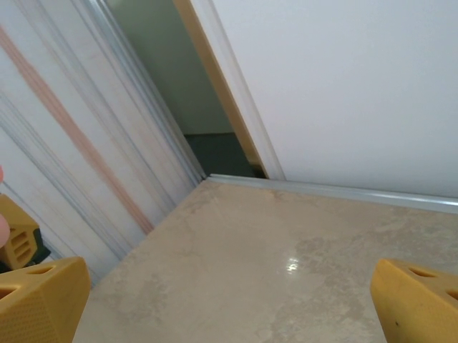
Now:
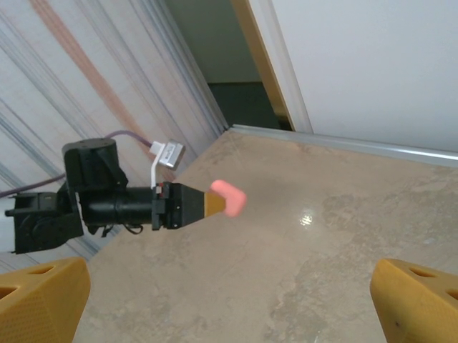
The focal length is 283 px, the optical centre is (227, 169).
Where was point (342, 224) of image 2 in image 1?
[314, 266]
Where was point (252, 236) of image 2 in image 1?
[228, 285]
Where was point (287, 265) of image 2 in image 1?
[263, 312]
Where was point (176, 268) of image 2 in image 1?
[152, 323]
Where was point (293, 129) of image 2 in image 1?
[267, 177]
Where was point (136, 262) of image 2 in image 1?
[110, 320]
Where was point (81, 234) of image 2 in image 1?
hidden
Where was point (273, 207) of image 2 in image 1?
[248, 254]
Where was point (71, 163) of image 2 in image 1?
moved
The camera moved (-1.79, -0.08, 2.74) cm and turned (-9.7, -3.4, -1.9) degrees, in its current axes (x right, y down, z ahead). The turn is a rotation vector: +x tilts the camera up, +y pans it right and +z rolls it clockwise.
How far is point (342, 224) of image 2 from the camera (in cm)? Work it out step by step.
Same point in image 1: (314, 266)
Lens distortion: small
With the camera's turn undone = (314, 266) rotated by (9.7, 3.4, 1.9) degrees = (326, 219)
Parallax in x = 326 − 342 = -16 px
Pixels from centre = 326 − 227 = 99 px
Depth = (focal length × move right − pixels from centre × move ahead) / parallax = (283 × (-1.79) − 99 × 2.74) / (-16) = (-506.57 − 271.26) / (-16) = -777.83 / (-16) = 48.6 cm
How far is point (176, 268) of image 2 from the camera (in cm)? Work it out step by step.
Same point in image 1: (152, 323)
Lens distortion: small
With the camera's turn undone = (152, 323) rotated by (9.7, 3.4, 1.9) degrees = (170, 262)
Parallax in x = 170 − 176 = -6 px, too small to triangulate
Depth by eye ≈ 57.8 cm
